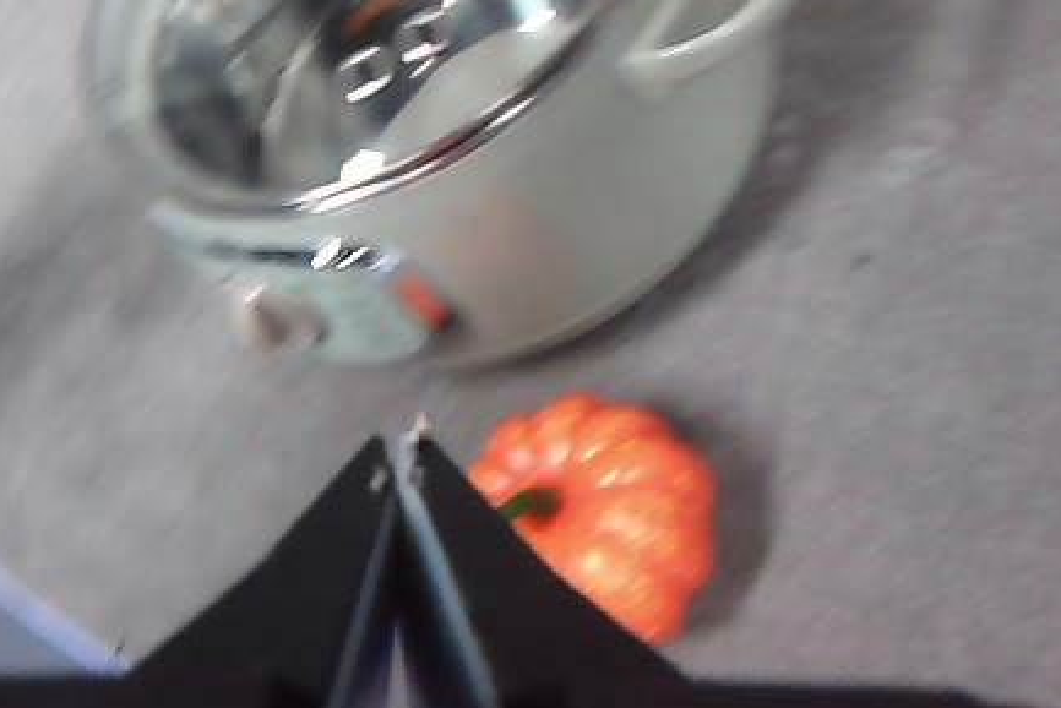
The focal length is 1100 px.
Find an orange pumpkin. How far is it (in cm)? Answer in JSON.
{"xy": [594, 476], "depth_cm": 33.9}
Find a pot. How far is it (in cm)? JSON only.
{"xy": [432, 52], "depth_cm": 50.5}
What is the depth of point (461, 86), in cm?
49.5
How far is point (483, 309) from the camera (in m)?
0.37
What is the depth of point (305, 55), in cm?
50.8
